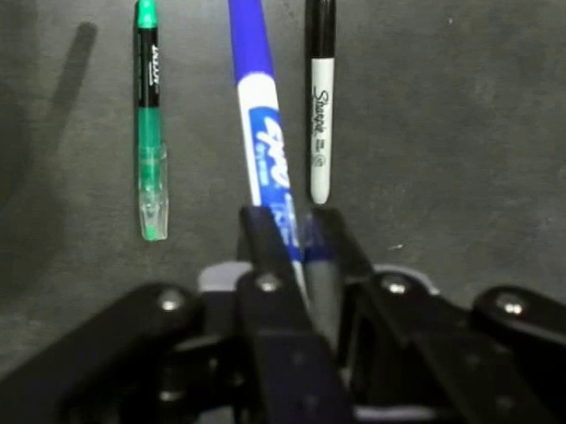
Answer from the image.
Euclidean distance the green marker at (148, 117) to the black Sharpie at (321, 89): 4 inches.
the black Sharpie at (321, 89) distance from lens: 15 inches.
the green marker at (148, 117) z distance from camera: 14 inches.
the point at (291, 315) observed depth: 5 inches.
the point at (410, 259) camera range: 18 inches.
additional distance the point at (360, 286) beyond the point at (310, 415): 2 inches.
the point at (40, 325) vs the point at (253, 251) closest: The point at (253, 251).
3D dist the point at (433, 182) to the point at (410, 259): 2 inches.
